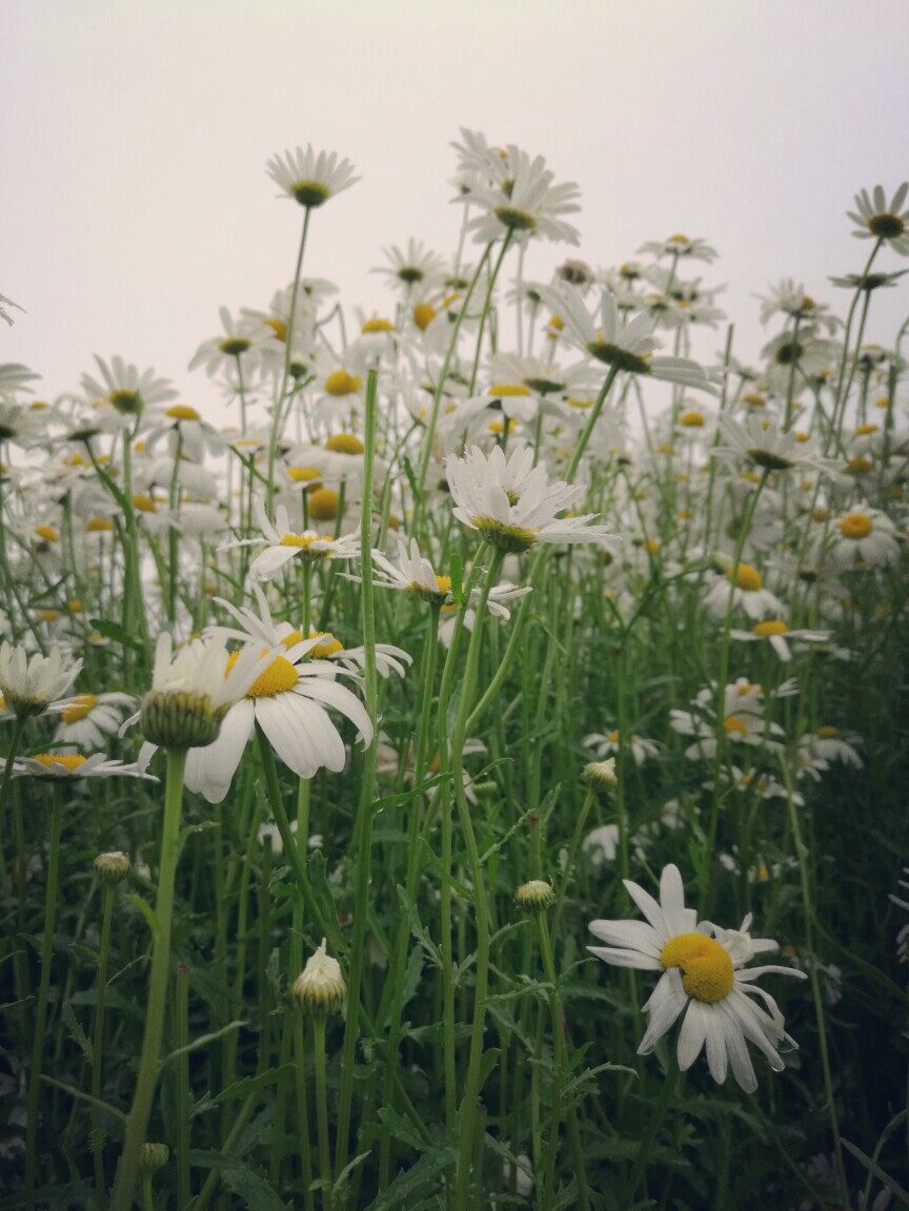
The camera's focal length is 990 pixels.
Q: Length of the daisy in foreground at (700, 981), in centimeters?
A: 6.3 centimetres
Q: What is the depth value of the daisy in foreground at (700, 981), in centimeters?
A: 25.6 centimetres
